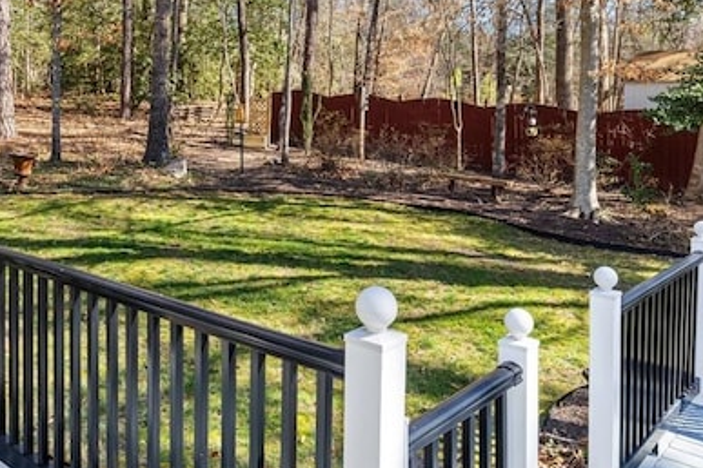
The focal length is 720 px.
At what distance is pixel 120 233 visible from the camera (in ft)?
22.8

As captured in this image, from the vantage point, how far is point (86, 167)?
10915mm

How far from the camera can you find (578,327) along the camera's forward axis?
515cm

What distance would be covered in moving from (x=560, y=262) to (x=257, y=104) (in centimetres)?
1601

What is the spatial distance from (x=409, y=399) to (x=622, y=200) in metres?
7.60

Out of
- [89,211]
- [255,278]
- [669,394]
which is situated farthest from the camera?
[89,211]

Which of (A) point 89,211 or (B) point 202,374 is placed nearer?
(B) point 202,374

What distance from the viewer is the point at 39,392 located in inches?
93.7

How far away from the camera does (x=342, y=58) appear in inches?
1122

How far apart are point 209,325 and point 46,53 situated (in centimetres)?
2197

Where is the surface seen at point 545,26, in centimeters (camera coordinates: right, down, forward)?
(568, -615, 2162)

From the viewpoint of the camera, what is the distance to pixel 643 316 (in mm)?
2942

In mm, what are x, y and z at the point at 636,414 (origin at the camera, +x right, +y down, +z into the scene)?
(1071, 678, 2946)

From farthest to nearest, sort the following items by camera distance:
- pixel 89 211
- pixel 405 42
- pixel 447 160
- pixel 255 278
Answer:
pixel 405 42
pixel 447 160
pixel 89 211
pixel 255 278

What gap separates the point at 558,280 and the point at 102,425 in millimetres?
4172

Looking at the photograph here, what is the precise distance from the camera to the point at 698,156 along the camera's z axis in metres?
10.7

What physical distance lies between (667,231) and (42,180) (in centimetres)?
788

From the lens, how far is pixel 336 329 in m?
4.77

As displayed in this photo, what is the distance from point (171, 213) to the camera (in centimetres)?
817

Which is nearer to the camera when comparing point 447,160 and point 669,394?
point 669,394

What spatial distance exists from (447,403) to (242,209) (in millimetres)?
7234

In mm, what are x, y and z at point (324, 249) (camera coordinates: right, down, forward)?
(-270, 142, 6950)

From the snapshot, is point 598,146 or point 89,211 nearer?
point 89,211
